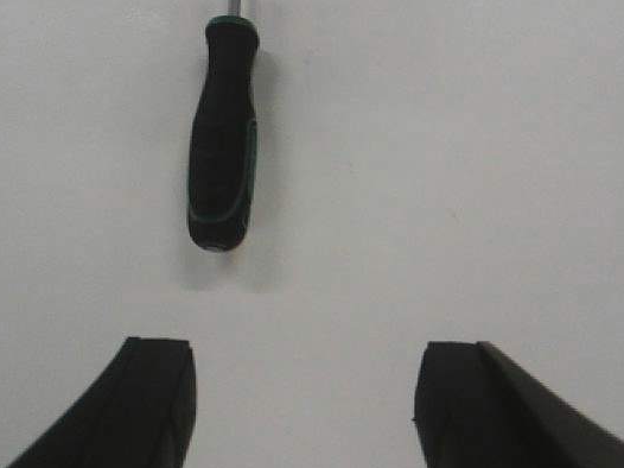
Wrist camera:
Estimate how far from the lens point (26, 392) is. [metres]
0.271 m

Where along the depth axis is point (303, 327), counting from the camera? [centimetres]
26.9 cm

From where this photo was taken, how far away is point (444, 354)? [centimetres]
10.9 cm

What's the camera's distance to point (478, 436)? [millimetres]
90 mm

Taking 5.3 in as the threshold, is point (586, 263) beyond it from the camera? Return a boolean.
true

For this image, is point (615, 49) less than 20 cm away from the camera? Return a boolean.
false

